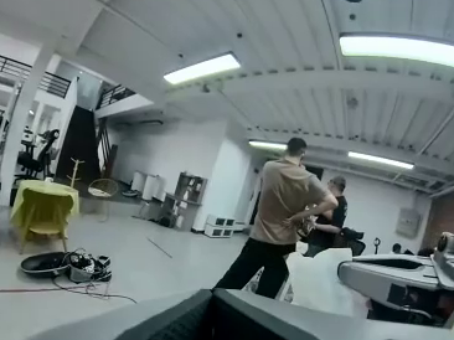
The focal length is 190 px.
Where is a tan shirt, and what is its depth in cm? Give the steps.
Location: (290, 187)
Opposite edges: (283, 244), (297, 167)
Size in pixels = sqrt((297 - 283)^2 + (244 - 167)^2) = 78 px
Actual size: about 58.4 cm
Depth = focal length * actual size / size in pixels = 190 * 58.4 / 78 = 142.3 cm
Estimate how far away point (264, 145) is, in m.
4.12
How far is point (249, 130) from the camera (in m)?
4.60
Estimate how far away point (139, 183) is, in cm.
541.4
